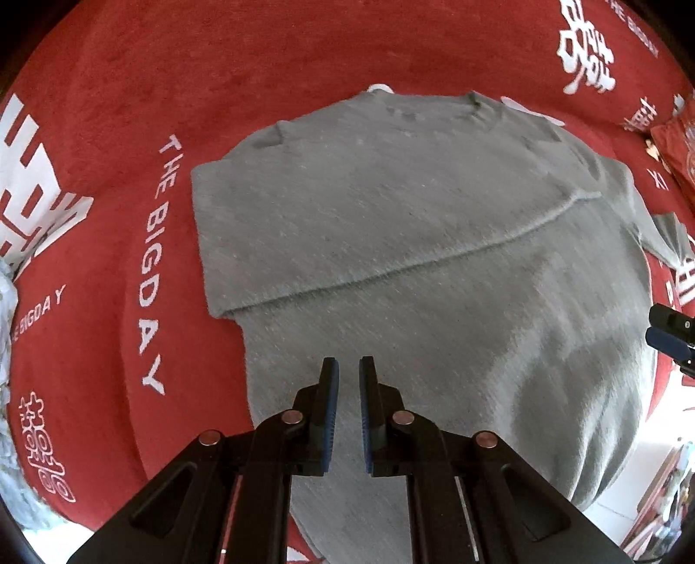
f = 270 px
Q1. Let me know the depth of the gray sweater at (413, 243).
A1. 163 mm.

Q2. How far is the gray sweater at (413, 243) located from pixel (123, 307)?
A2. 270 mm.

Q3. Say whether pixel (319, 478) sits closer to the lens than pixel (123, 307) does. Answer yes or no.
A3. Yes.

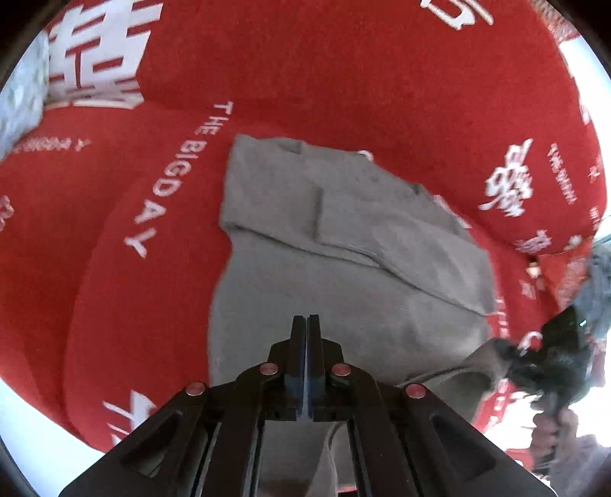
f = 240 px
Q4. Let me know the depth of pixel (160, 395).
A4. 151 mm.

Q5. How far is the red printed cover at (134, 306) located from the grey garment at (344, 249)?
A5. 222 mm.

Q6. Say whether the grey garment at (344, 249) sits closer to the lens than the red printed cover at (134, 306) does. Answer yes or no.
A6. No.

